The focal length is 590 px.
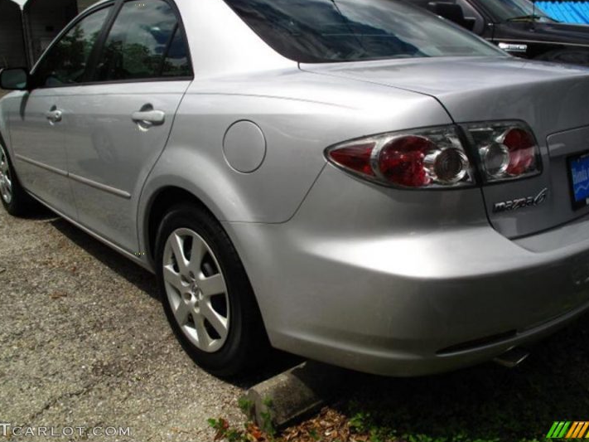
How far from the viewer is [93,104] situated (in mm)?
3055

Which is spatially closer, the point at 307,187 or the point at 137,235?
the point at 307,187

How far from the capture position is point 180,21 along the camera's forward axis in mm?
2685

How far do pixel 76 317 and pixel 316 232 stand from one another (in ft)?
5.81

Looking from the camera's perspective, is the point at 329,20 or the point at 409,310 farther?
the point at 329,20

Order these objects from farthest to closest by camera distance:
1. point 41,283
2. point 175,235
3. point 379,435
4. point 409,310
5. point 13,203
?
point 13,203
point 41,283
point 175,235
point 379,435
point 409,310

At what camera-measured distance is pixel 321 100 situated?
1.91m

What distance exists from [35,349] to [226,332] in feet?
3.48

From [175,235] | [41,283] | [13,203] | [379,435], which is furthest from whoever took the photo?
[13,203]

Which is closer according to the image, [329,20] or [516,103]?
[516,103]

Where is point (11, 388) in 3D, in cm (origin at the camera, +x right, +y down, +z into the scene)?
(-117, 69, 248)

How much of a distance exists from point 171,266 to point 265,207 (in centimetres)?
81

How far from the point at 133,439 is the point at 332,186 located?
1188 mm

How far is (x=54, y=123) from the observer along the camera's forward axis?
11.4 feet

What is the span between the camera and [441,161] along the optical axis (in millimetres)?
1749

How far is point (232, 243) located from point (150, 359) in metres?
0.85

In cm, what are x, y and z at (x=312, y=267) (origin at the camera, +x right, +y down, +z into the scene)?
(6, 15, 188)

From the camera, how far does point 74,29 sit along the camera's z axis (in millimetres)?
3707

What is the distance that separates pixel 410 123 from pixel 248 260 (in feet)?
2.44

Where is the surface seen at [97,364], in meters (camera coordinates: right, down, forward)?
(-0.87, 0.63, 2.64)

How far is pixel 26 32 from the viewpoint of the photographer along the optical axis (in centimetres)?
2314

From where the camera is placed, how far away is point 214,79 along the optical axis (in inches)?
94.1

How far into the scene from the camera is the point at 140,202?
8.84 ft
